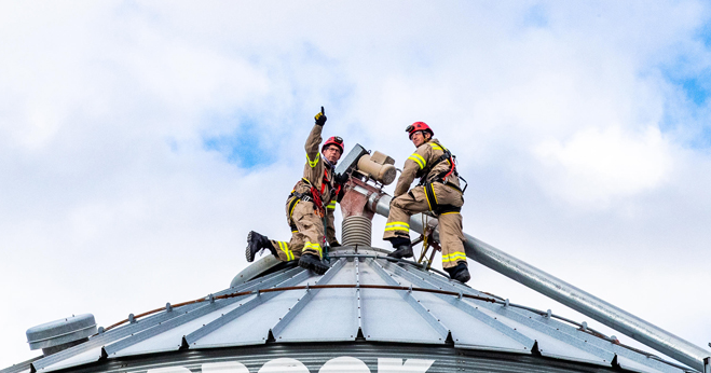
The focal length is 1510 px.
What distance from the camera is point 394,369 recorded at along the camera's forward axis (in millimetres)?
16293

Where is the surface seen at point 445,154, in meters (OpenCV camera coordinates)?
(1.36, -0.48, 22.90)

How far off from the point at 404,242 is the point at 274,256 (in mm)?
1954

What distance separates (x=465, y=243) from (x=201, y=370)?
25.9ft

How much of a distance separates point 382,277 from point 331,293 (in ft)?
5.53

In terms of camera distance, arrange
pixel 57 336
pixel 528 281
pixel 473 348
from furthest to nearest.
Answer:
pixel 528 281
pixel 57 336
pixel 473 348

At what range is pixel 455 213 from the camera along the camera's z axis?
2267 centimetres

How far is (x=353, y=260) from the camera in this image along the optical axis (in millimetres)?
21816

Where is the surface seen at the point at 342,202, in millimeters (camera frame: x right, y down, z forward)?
(-204, 247, 23735)

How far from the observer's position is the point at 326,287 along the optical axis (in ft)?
63.4

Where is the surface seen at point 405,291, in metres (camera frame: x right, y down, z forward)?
(0.64, 1.35, 19.41)

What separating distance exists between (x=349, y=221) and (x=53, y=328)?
17.9 ft

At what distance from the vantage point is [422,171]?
74.8ft

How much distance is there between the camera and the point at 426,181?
74.5 ft

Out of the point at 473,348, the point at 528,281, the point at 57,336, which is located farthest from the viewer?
the point at 528,281

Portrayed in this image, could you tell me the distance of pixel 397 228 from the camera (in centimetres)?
2244

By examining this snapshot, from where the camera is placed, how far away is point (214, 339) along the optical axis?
1704cm

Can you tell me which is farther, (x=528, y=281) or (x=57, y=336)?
(x=528, y=281)

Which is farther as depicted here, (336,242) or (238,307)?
(336,242)

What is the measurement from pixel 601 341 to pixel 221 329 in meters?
5.06

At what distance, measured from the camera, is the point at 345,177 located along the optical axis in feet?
78.3

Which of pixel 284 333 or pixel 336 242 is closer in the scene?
pixel 284 333

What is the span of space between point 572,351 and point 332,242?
266 inches
